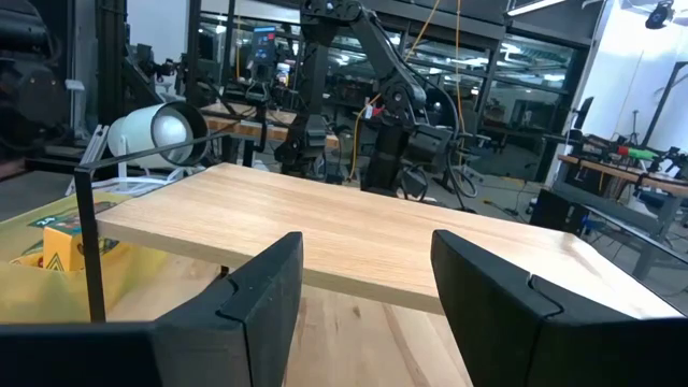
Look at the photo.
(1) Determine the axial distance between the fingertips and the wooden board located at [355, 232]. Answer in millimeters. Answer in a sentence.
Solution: Looking down the gripper's axis, the fingertips are behind the wooden board located at [355, 232] by 160 millimeters.
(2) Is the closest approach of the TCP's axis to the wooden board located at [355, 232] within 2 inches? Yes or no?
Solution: No.
